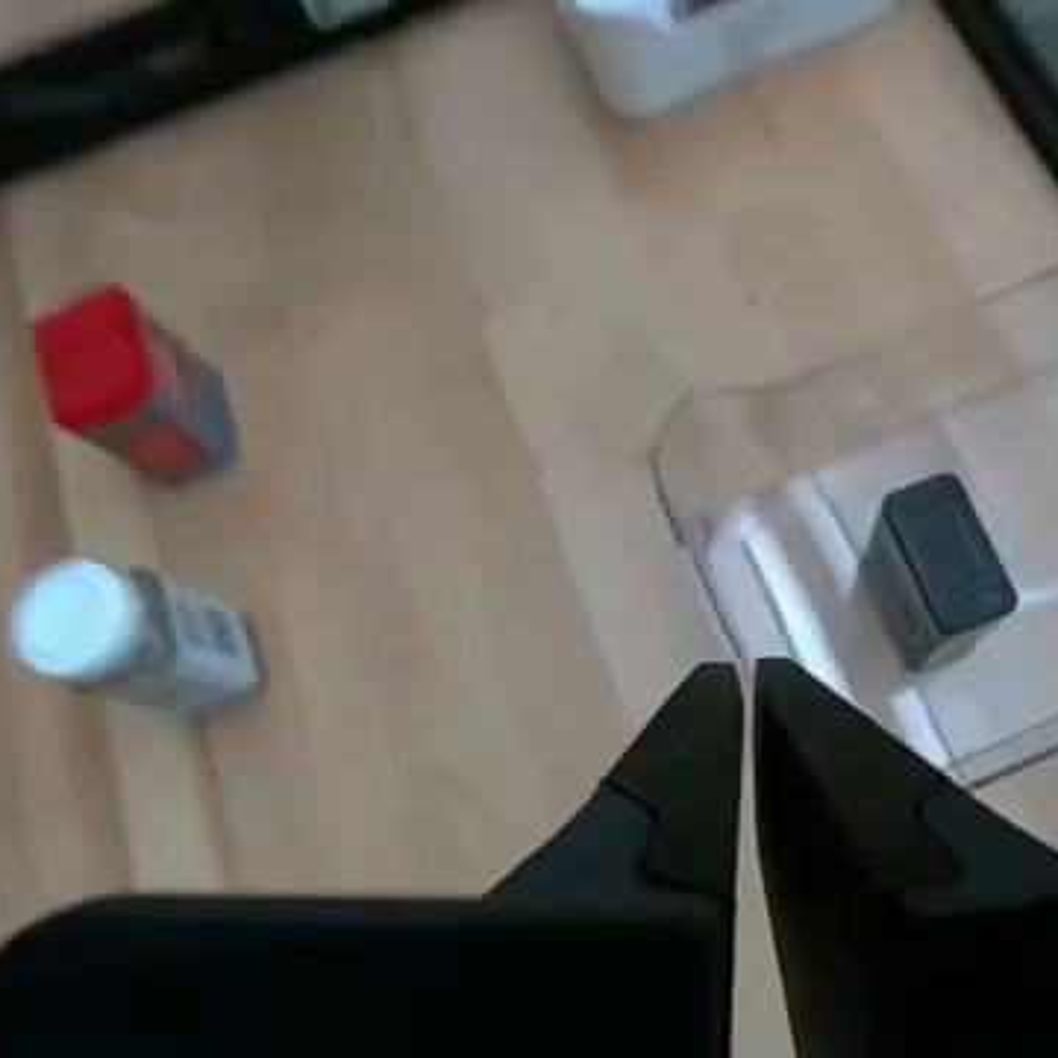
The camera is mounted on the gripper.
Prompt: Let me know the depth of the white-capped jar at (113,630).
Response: Approximately 35.1 centimeters.

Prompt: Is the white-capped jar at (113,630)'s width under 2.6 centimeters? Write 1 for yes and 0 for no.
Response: 0

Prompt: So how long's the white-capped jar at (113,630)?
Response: Probably 10.5 centimeters.

